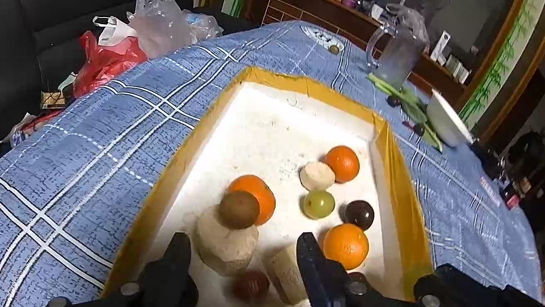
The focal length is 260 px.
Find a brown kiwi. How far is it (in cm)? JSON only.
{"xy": [239, 209], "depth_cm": 13.5}
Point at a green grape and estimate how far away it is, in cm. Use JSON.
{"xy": [319, 204], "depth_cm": 19.3}
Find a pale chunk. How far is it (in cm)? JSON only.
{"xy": [227, 245], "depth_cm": 13.7}
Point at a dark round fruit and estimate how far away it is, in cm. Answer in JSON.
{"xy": [358, 214], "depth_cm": 19.6}
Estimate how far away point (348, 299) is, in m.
0.073
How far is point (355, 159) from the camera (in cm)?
22.8
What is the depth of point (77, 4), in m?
0.594
